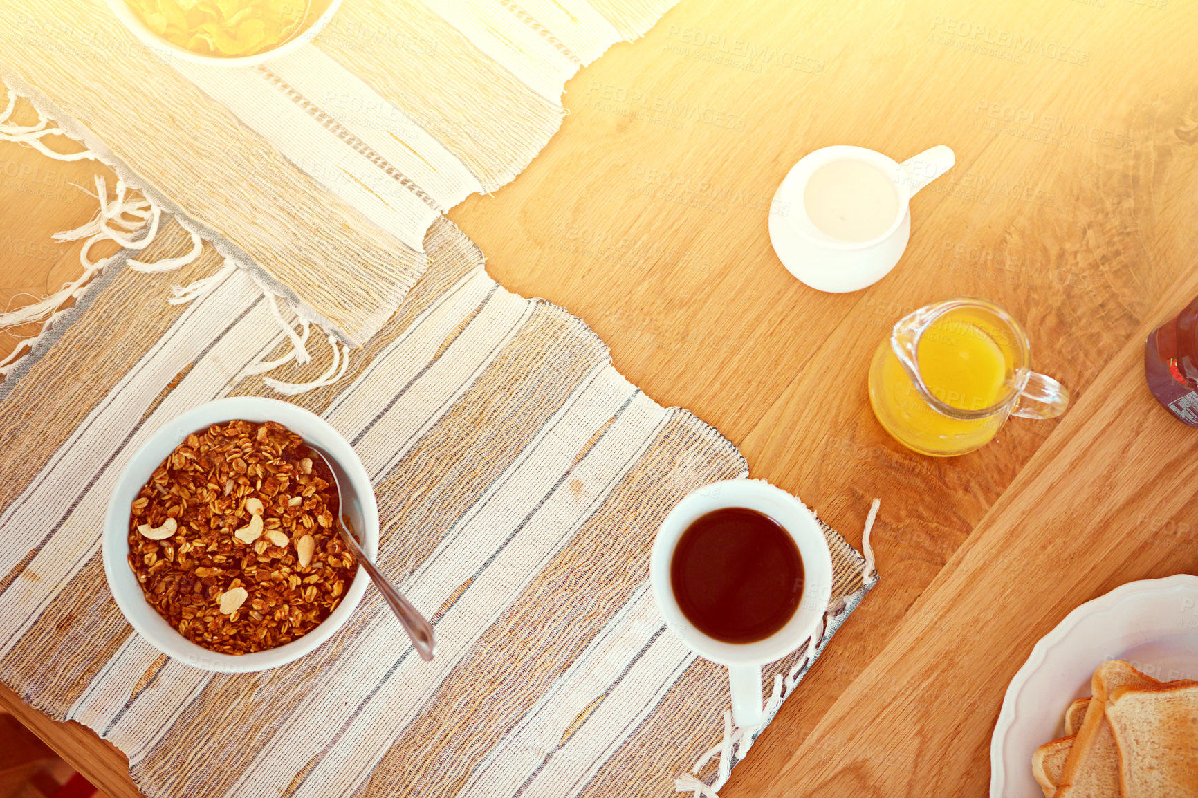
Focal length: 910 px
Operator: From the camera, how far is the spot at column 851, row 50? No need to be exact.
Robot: 56cm
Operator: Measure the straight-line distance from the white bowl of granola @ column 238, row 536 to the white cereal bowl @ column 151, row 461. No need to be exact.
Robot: 6cm
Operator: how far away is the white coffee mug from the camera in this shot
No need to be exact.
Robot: 48cm
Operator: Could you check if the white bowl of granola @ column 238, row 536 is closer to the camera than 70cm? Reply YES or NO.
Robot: YES
